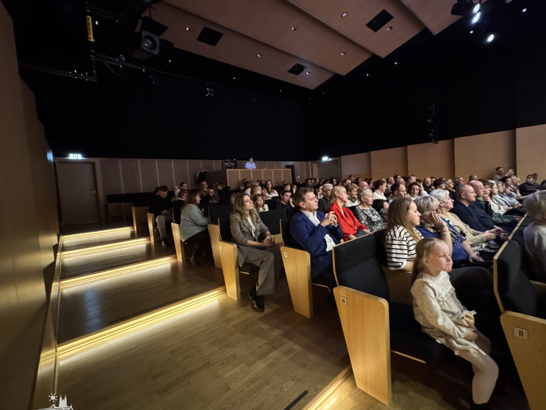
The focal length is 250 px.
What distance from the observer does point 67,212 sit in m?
8.07

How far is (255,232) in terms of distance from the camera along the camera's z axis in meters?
3.15

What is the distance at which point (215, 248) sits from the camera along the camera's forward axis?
3.71 meters

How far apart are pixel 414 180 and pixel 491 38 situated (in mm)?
5207

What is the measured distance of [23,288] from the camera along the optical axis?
1686 mm

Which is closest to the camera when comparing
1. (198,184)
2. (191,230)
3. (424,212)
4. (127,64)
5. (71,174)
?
(424,212)

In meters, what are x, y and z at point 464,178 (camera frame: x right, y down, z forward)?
(7.15, -0.98, 8.85)

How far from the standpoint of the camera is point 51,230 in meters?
4.36

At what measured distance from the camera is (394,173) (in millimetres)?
10755

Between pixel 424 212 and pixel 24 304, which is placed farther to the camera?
pixel 424 212

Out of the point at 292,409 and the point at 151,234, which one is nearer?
the point at 292,409

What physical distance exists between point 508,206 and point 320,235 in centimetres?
429

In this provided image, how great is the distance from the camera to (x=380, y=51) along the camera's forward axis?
7.55 m

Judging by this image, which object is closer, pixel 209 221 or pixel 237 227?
pixel 237 227

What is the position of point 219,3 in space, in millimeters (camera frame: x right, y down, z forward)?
(-1217, -4615, 5622)

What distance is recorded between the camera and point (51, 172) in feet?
20.8

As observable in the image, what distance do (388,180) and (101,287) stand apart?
8428mm

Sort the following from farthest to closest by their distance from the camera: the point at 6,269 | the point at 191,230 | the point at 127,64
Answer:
the point at 127,64, the point at 191,230, the point at 6,269

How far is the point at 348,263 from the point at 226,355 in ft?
4.01

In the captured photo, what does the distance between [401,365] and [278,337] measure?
97 cm

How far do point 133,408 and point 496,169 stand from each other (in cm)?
1074

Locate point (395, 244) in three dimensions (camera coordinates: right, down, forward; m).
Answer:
(0.96, 0.31, 1.89)

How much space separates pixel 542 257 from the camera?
5.08 feet
